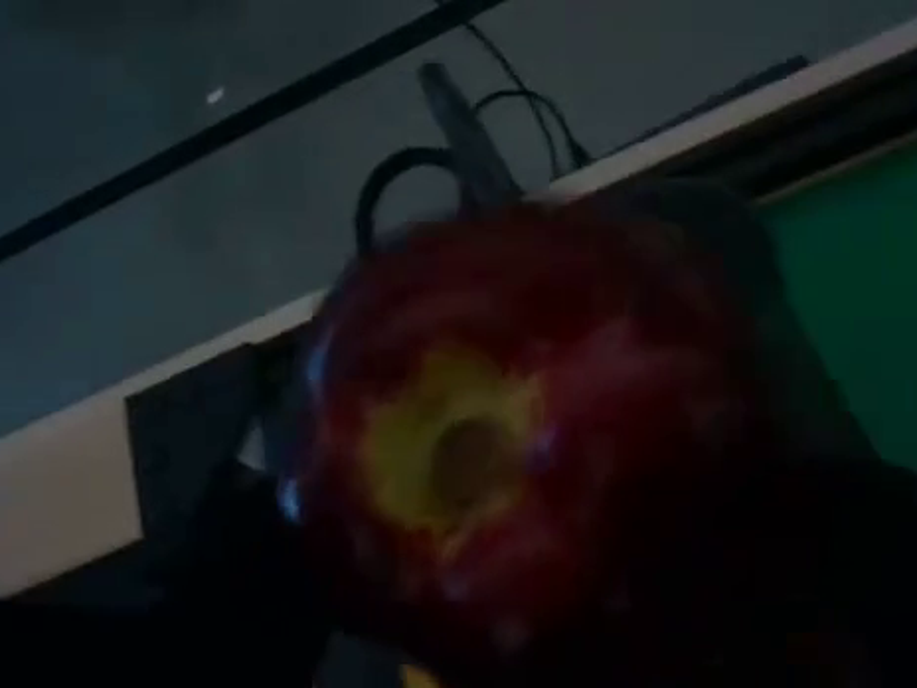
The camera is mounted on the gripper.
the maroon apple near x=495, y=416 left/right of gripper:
left
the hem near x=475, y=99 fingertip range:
can't see any hem
